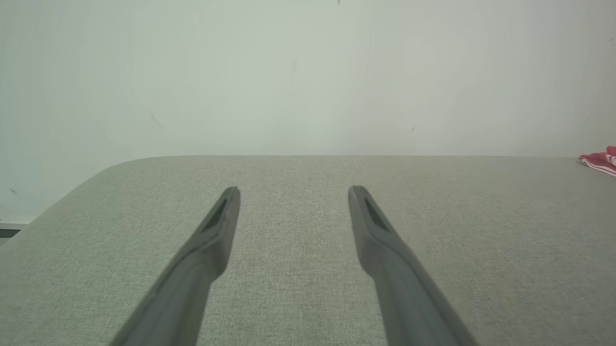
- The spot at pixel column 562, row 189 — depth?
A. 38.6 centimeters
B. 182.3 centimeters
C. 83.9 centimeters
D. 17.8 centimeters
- A.
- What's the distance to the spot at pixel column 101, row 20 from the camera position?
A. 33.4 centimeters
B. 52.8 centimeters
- B.
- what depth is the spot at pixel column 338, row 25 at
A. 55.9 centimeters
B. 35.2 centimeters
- A.
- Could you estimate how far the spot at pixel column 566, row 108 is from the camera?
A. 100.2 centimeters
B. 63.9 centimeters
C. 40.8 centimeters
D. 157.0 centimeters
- B.
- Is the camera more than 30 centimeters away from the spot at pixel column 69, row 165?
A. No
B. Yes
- B.
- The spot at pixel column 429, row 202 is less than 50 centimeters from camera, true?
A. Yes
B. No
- A.
